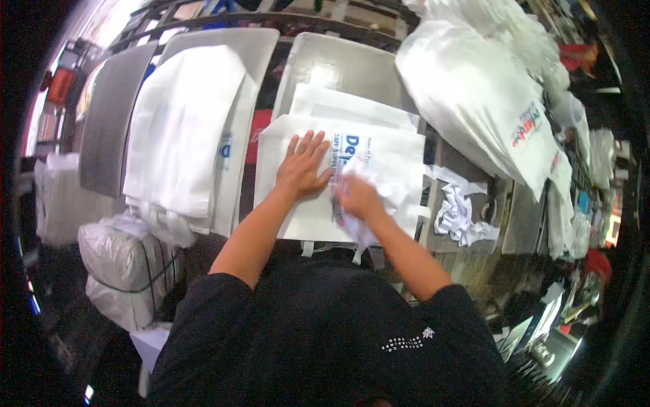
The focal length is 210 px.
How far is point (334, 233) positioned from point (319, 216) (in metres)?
0.06

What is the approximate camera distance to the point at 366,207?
41.3cm

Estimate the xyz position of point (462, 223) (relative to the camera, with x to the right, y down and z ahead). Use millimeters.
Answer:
(389, 69, 564)

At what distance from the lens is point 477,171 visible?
1.861 feet

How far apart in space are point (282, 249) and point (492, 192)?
72.4cm

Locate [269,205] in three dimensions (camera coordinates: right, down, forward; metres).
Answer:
(-0.127, 0.007, 0.374)

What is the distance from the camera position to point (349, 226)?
50.1cm

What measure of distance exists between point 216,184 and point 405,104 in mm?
540

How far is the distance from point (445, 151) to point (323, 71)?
0.40 meters

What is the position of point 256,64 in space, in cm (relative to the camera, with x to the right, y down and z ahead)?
(-19.9, -33.8, 40.5)

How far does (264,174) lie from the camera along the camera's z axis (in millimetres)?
463

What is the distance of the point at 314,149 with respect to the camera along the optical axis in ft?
1.52

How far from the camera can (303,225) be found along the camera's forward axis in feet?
1.60

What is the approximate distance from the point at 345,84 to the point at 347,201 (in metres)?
0.29

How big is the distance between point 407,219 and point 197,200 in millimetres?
511

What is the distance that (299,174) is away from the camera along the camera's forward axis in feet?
1.48

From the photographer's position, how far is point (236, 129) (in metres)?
0.43

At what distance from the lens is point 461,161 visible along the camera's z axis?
55.3cm
